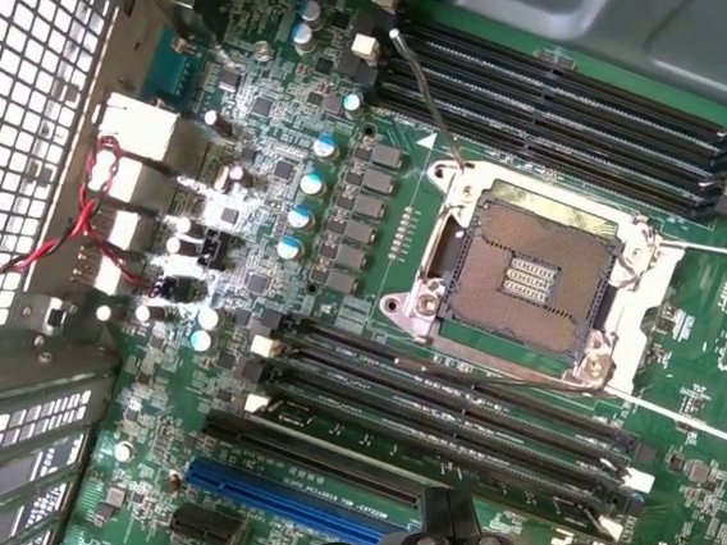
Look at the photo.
Let's figure out how wide the CPU socket near x=544, y=276 is. In centimetres, please. No need to be exact. A grasp on the CPU socket near x=544, y=276 requires a jaw opening of about 9 centimetres.
Give me the range from the camera to the CPU socket near x=544, y=276. In centimetres, please. No need to be exact. The distance from the camera to the CPU socket near x=544, y=276 is 20 centimetres.
